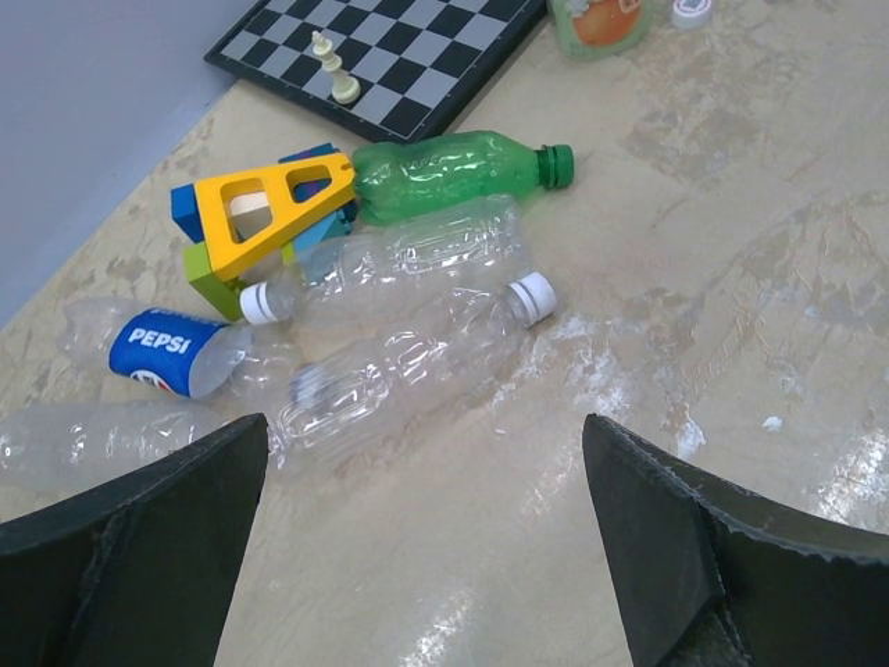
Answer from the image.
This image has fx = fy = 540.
Question: am I lined up on the green bottle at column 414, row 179 to within 1.9 inches
Return a boolean.
Answer: False

Question: Lateral offset direction of the chessboard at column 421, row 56 relative to the TCP: left or right?
Answer: Left

Question: Where's the white bottle cap at column 535, row 291 relative to the claw, left or right?
Answer: Right

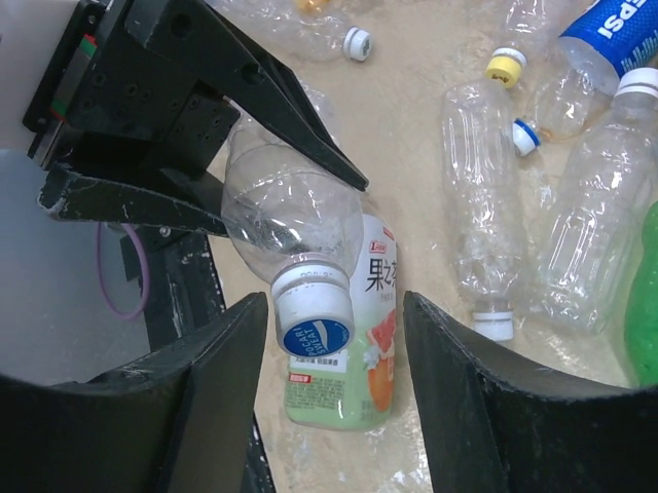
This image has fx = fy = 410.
Question: Lateral offset direction of the green bottle at column 641, row 334 relative to the TCP: left or right?
Answer: Right

Question: Where's the yellow cap at column 504, row 69 relative to the claw, left or right?
Answer: Right

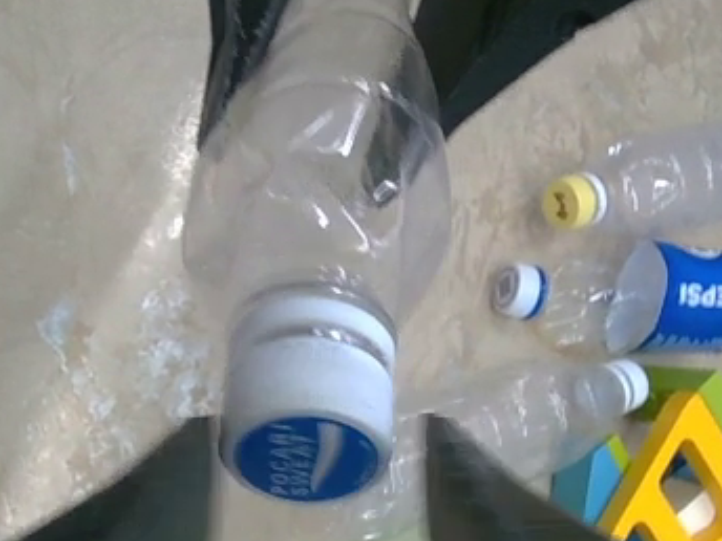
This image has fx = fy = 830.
Question: Lateral offset direction of the small white cap at column 521, row 288 relative to the TCP: left or right?
Answer: Right

Question: Where's the yellow cap at column 571, row 200 relative to the claw, left or right?
Answer: Right

